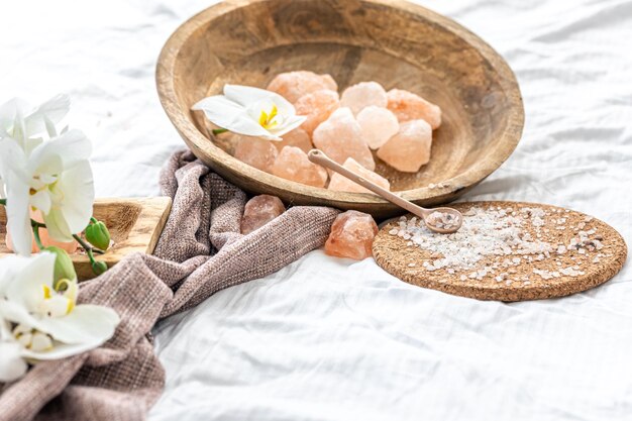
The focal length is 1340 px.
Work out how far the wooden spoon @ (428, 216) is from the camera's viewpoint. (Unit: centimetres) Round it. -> Somewhere near 102 centimetres.
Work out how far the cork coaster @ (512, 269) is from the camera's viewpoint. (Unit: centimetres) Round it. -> Somewhere near 96 centimetres.
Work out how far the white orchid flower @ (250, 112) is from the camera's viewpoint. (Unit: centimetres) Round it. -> Somewhere near 109 centimetres.
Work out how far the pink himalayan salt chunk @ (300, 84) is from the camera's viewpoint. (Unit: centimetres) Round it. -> Somewhere near 116 centimetres.
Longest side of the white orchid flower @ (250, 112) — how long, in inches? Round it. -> Probably 3 inches.
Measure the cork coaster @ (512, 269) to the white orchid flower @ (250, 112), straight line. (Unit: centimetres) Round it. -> That's roughly 26 centimetres.
